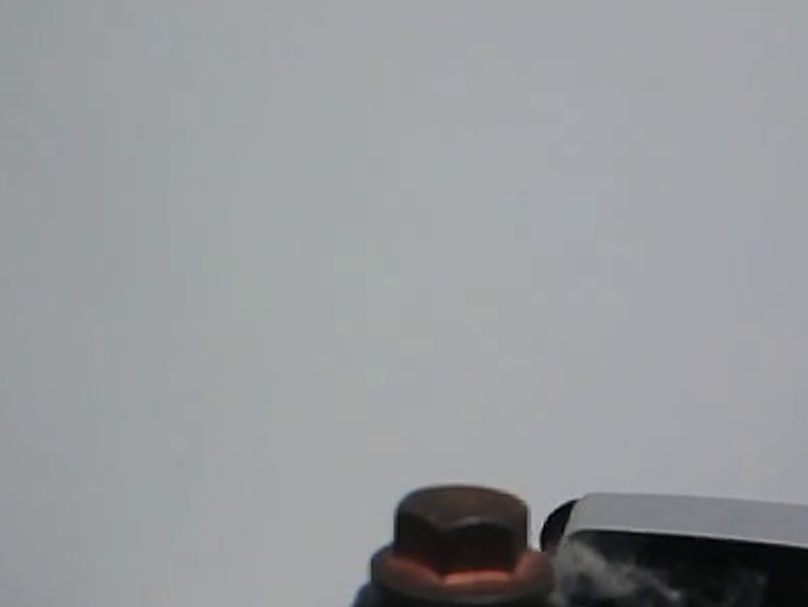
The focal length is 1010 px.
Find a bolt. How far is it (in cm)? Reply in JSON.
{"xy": [454, 528], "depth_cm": 10.1}
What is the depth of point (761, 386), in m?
0.582
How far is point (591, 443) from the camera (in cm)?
61.8
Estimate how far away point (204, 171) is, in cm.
65.9
